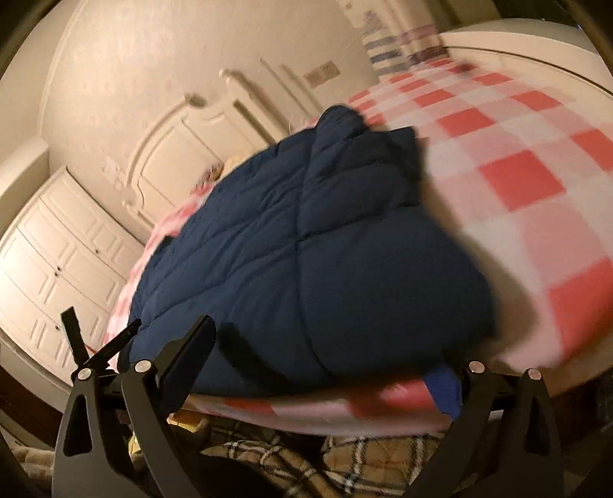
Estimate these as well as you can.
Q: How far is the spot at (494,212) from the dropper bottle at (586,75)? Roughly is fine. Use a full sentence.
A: This image doesn't seem to have a dropper bottle in it.
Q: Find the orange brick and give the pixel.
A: I don't see the orange brick anywhere in the frame.
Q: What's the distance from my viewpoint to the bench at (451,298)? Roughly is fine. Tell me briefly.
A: I can't tell, because I don't see any bench.
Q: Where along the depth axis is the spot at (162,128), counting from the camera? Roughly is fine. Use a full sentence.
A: The spot at (162,128) has a depth from the camera of 1139 mm.
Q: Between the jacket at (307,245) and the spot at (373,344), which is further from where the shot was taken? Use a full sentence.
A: Of the spot at (373,344) and the jacket at (307,245), the one farther from the camera is the jacket at (307,245).
